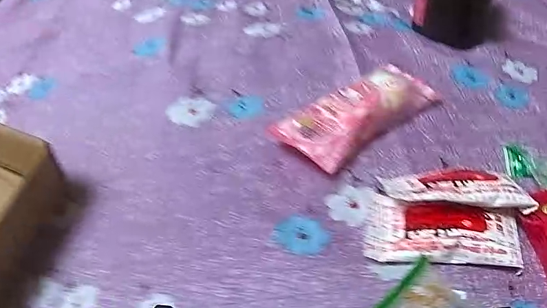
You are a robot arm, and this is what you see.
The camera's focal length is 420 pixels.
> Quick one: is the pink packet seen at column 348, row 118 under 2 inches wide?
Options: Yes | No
Yes
